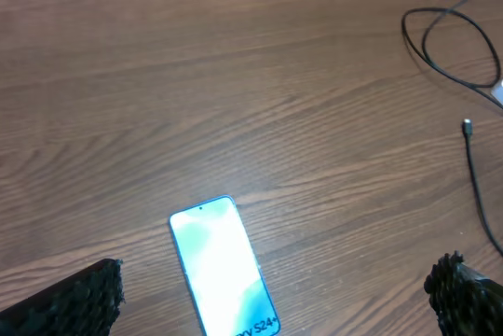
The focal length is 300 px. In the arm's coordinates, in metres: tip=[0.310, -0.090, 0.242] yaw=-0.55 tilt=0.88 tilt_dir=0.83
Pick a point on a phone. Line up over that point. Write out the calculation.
Phone: pixel (222, 266)
Going straight down, the gripper lands at: (213, 291)
Gap right in the picture: about 0.007 m
Gap up in the picture: about 0.024 m
Picture right, in the arm's axes = (cos(yaw), sin(yaw)) = (cos(-0.55), sin(-0.55)) = (0.853, -0.523)
Picture up, in the arm's axes = (-sin(yaw), cos(yaw)) = (0.523, 0.853)
Move = gap right * picture right + gap up * picture up = 0.007 * (0.853, -0.523) + 0.024 * (0.523, 0.853) = (0.019, 0.017) m
Target = tip + move = (0.310, -0.090) + (0.019, 0.017) = (0.329, -0.073) m
Distance to move = sqrt(0.019^2 + 0.017^2) = 0.025 m
Lined up before the move (within 0.02 m)? 0.025 >= 0.02, so no
